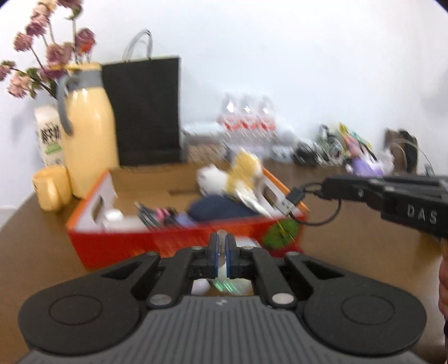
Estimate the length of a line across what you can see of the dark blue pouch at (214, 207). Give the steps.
True size ≈ 10.0 cm
Endpoints: (186, 211), (244, 204)
Size in the image = √((244 − 186)² + (211 − 204)²) = 58 px
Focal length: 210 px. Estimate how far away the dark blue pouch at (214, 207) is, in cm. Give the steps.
Depth = focal length × true size / size in the image = 210 × 10.0 / 58 = 36.2 cm
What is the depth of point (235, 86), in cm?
64.7
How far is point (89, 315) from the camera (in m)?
0.043
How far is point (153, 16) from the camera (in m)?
0.480
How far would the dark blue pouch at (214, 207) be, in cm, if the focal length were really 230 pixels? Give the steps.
Depth = focal length × true size / size in the image = 230 × 10.0 / 58 = 39.7 cm
